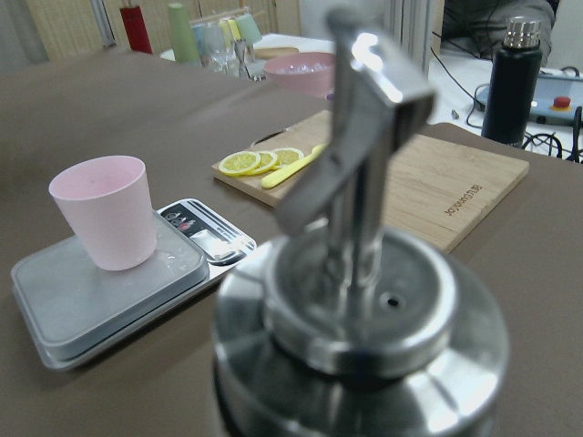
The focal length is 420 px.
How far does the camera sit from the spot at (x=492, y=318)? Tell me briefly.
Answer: Its depth is about 13.6 centimeters.
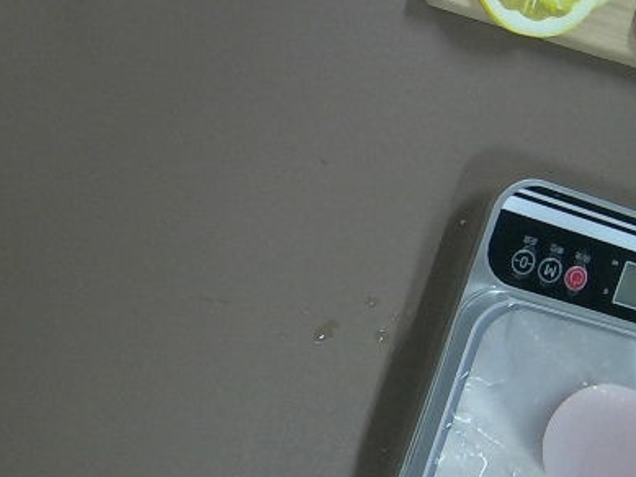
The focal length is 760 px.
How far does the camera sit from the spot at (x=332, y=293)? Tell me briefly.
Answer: Its depth is about 36.2 centimeters.
